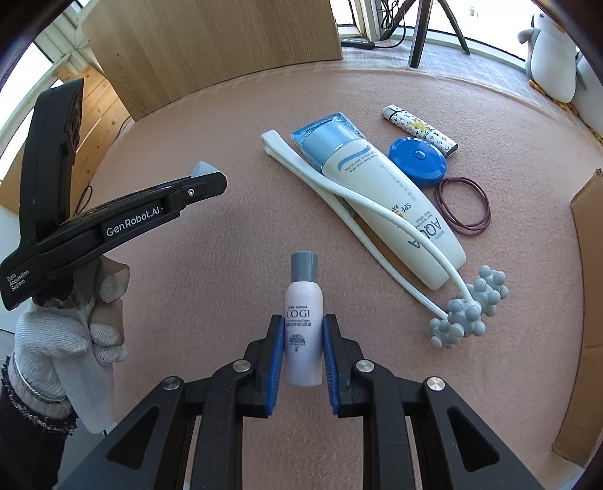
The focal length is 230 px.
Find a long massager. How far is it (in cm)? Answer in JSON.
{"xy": [402, 223], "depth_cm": 12.0}
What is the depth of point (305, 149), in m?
0.166
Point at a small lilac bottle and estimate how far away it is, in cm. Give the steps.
Location: (303, 323)
Endpoints: (284, 318), (322, 319)
Size in pixels = sqrt((322 - 284)^2 + (319 - 318)^2) = 38 px
Physical size: about 1.9 cm
Distance from the camera = focal length * physical size / size in pixels = 230 * 1.9 / 38 = 11.5 cm
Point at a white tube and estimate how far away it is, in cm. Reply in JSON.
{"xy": [402, 187], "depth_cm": 13.6}
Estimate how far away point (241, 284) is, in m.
0.177
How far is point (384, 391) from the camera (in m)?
0.062
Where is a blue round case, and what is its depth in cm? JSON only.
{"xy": [418, 160], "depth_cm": 15.3}
